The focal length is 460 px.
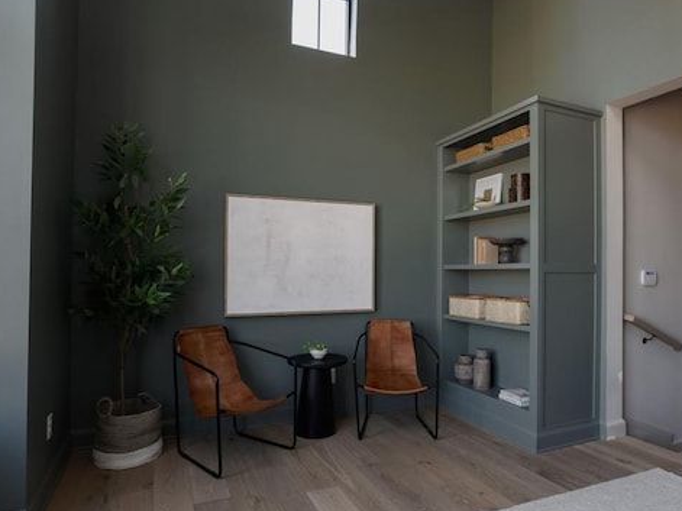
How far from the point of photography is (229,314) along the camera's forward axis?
341 cm

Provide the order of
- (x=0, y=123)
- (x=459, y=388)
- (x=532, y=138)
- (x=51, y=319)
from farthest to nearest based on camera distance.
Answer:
(x=459, y=388)
(x=532, y=138)
(x=51, y=319)
(x=0, y=123)

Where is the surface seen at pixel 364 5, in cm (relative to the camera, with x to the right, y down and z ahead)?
(21, -211, 392)

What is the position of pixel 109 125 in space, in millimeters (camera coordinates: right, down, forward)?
(-1528, -863, 3223)

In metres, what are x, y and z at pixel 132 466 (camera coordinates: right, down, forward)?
(-1.22, 1.25, 2.78)

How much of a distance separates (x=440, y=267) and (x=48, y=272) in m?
2.80

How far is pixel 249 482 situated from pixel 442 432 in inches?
57.4

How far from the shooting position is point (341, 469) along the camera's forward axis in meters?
2.72

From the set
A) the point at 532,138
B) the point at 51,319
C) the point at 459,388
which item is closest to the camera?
the point at 51,319

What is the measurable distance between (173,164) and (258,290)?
1.07m

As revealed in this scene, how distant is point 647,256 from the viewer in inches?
128

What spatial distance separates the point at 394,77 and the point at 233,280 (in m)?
2.19

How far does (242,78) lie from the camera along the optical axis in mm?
3547

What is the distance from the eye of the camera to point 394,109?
397 centimetres

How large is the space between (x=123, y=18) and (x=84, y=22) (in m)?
0.24

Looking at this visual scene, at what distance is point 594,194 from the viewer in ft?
10.4

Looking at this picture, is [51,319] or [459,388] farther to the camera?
[459,388]

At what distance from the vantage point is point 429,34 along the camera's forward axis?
13.5ft

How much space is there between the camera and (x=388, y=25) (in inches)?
157

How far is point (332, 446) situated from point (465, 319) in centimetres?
144

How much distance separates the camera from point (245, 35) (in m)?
3.56

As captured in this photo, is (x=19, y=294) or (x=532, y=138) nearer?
(x=19, y=294)
